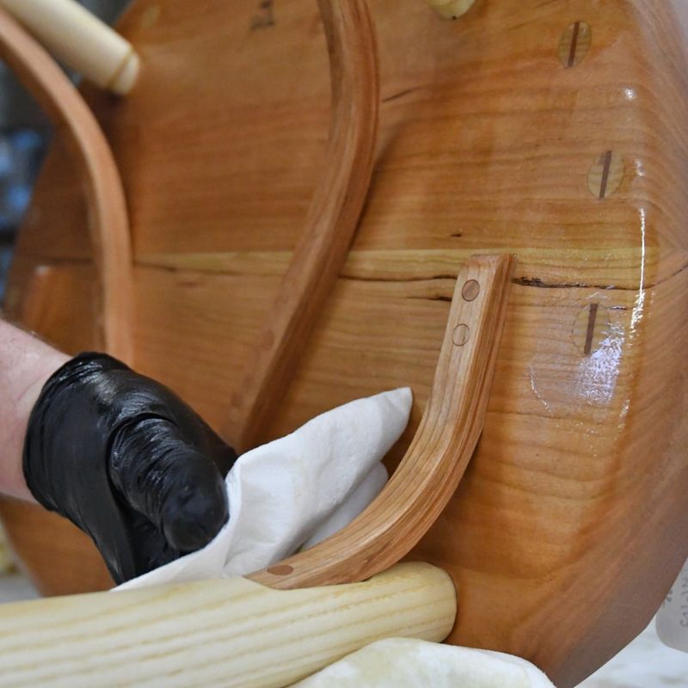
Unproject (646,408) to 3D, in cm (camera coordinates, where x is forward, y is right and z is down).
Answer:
(42, 15, 3)

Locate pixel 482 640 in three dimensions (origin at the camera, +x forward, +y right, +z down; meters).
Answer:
(0.45, 0.07, 0.15)

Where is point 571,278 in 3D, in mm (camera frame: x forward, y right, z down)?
(448, 118, -34)

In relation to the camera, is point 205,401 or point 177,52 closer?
point 205,401

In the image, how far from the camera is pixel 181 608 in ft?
1.11

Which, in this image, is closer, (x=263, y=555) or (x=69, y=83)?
(x=263, y=555)

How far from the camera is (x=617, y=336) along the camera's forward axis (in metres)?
0.43

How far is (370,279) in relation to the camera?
555 mm

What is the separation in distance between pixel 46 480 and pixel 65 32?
0.48m

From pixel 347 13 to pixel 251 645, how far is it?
374 mm

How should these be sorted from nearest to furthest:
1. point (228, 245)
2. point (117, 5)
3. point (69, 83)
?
1. point (228, 245)
2. point (69, 83)
3. point (117, 5)

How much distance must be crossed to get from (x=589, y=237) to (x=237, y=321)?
283 mm

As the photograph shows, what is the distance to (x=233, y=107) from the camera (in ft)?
2.30

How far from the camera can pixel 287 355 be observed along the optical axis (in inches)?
22.6

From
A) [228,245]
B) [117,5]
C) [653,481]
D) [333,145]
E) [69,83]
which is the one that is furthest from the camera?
[117,5]

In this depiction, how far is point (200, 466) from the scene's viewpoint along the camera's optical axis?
345 millimetres

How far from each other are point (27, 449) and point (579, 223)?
308 millimetres

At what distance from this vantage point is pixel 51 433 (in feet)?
1.41

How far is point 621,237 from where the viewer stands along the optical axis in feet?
1.42

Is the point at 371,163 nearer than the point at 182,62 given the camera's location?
Yes

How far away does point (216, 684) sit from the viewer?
13.4 inches

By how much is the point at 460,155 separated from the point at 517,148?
42mm

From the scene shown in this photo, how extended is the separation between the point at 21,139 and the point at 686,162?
0.89m
